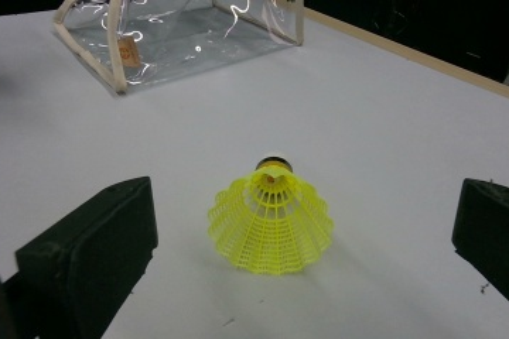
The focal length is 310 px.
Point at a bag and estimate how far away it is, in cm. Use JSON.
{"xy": [173, 38], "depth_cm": 40.4}
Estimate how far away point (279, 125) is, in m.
0.281
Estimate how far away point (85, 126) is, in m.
0.261
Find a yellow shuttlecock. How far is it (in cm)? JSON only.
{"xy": [270, 228], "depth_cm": 19.3}
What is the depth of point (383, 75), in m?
0.370
